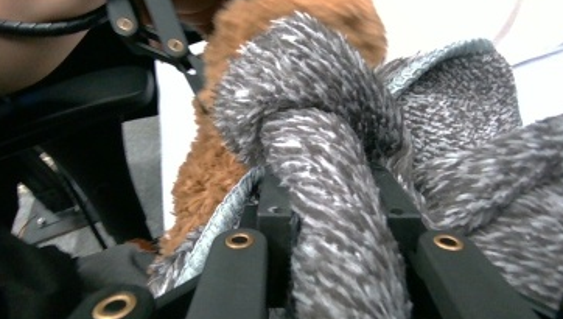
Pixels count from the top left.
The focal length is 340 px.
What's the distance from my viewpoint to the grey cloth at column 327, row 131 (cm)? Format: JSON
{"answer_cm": 8}
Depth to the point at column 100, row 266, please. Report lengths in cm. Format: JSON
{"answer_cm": 36}
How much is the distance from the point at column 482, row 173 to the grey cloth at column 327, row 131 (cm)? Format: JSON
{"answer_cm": 5}
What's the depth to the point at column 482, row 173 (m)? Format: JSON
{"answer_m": 0.10}
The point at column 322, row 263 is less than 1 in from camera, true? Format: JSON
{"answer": false}
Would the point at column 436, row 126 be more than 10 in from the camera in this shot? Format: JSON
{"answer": false}
